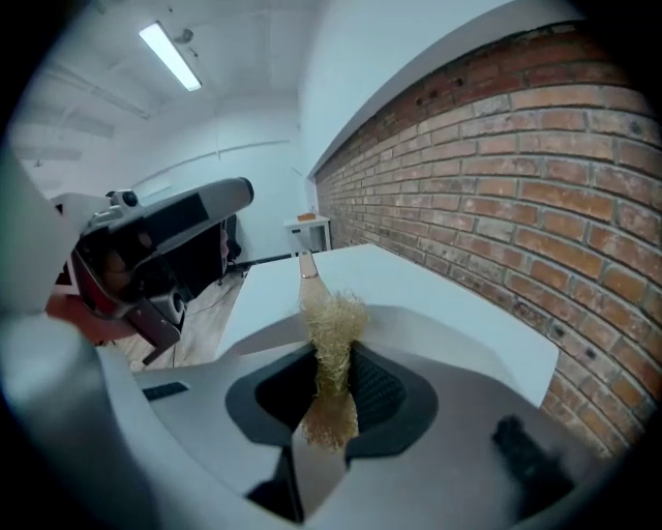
The direct distance between the handle at (307, 263) and the straw-coloured fibre scrubber at (334, 332) works out to 0.23 m.
The range from the camera to the handle at (307, 263) is 0.31 m.
The distance between the lens and the straw-coloured fibre scrubber at (334, 332) is 0.09 m.
